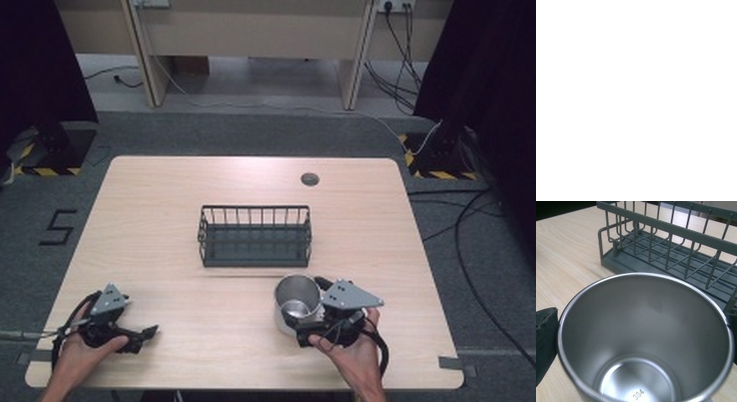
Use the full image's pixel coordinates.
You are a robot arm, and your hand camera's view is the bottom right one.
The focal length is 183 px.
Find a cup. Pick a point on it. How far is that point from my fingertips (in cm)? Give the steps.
Where the fingertips would meet: pixel (639, 312), depth: about 11.2 cm
Cup: pixel (644, 339), depth: about 12.7 cm
Forward = object depth - fingertip depth = 12.7 - 11.2 = 1.5 cm
Right of the fingertips: about 0.5 cm
Down from the fingertips: about 2.0 cm
Straight-line distance = sqrt(forward^2 + right^2 + down^2) = sqrt(1.5^2 + 0.5^2 + 2.0^2) = 2.5 cm
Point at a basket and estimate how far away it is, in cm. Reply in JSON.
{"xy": [699, 255], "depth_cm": 26.1}
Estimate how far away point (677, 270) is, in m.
0.252
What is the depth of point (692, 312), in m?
0.100
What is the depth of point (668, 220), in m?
0.485
